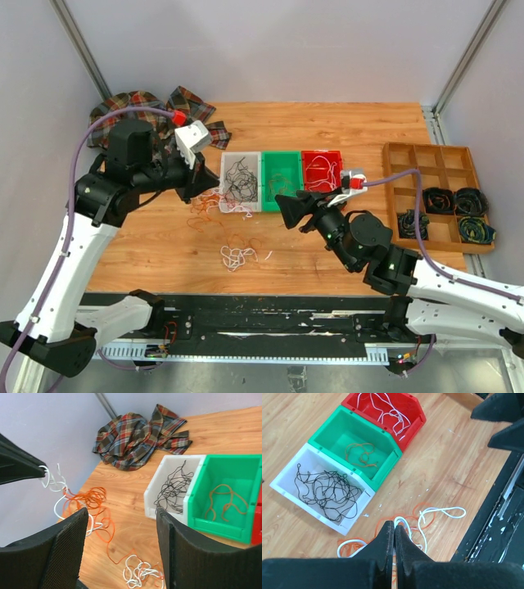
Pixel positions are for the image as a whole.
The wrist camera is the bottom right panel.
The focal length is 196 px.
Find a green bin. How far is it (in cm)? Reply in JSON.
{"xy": [336, 434], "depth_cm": 49.0}
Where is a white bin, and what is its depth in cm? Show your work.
Position in the image: (287, 478)
Endpoints: (288, 463), (361, 513)
Apparent size = √((361 - 288)² + (513 - 463)²) = 88 px
Actual size ≈ 18.6 cm
Depth = focal length · actual size / apparent size = 196 · 18.6 / 88 = 41.4 cm
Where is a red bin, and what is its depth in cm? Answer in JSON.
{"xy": [413, 415], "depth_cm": 51.0}
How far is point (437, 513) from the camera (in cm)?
48.6
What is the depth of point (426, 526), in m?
0.48
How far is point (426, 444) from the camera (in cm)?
53.1
